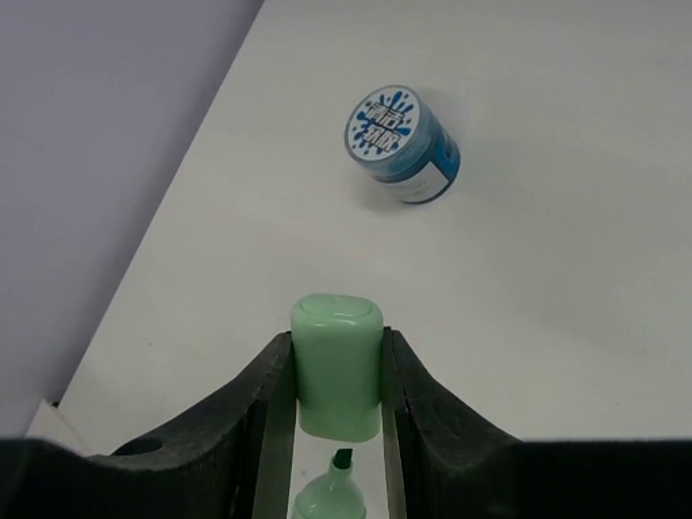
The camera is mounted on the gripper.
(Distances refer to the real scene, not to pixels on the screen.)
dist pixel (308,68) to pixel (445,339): 12.9 inches
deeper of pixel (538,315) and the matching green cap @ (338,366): pixel (538,315)
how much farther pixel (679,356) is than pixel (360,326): 6.2 inches
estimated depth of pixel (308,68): 21.7 inches
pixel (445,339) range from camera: 14.6 inches
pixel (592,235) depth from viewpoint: 13.3 inches
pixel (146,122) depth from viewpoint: 23.8 inches
